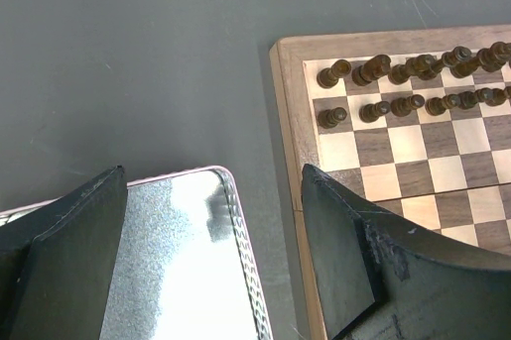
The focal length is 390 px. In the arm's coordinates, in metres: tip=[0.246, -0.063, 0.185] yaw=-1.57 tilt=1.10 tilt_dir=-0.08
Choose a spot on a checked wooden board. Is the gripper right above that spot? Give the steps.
Checked wooden board: at (446, 170)
Spot straight below the gripper: (184, 197)
Offset right in the image: about 0.216 m
Offset up in the image: about 0.021 m
Image right, in the arm's axes = (cos(yaw), sin(yaw)) = (cos(-1.57), sin(-1.57)) = (0.001, -1.000)
Image up, in the arm's axes = (-sin(yaw), cos(yaw)) = (1.000, 0.001)
Move = offset right * image right + offset up * image up = 0.216 * (0.001, -1.000) + 0.021 * (1.000, 0.001) = (0.021, -0.216) m
Goal = tip + move = (0.246, -0.063) + (0.021, -0.216) = (0.267, -0.279) m
Length of the move = sqrt(0.021^2 + (-0.216)^2) = 0.217 m
Lined up (within 0.02 m)? 0.217 >= 0.02, so no
